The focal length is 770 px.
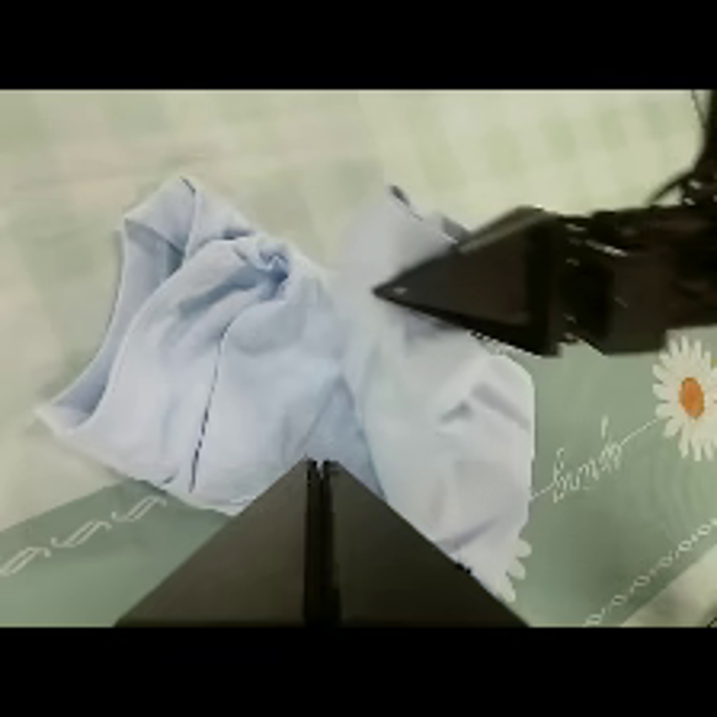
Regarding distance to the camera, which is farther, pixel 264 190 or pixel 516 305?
pixel 264 190

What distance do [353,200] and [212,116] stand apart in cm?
11.4

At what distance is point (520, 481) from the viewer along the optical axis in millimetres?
585

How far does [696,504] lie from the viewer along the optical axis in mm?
702

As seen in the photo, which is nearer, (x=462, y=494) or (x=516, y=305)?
(x=516, y=305)

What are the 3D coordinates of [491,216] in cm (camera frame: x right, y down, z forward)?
(12.7, -12.6, 62.3)

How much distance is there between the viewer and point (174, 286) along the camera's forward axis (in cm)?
46.8

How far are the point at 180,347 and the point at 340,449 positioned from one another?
12.4 centimetres

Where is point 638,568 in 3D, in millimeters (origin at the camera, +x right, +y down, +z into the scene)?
(255, 166, 644)

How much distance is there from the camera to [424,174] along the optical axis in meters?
0.593

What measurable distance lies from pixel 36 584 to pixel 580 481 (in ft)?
1.387

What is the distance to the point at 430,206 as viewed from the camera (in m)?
0.590

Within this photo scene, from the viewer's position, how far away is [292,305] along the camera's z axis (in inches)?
19.39

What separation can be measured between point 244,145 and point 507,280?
0.722 feet

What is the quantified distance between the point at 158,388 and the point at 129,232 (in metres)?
0.095

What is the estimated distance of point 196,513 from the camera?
17.75 inches

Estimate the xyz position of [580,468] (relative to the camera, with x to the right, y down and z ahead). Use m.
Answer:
(0.202, 0.080, 0.630)

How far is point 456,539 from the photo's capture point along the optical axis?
53.9 cm

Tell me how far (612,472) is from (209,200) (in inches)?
15.88

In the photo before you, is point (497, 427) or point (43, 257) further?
point (497, 427)

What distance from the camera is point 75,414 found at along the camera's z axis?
0.424m
